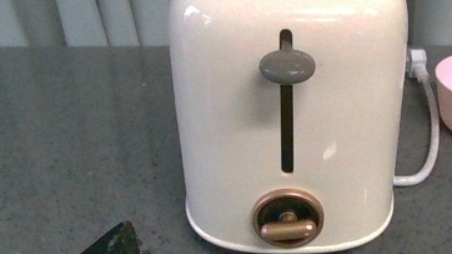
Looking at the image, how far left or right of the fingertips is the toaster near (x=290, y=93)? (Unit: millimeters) Left by 10 millimetres.
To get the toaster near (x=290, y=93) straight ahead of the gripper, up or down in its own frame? Down.
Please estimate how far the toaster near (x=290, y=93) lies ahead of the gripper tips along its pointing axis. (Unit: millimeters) 131 millimetres.
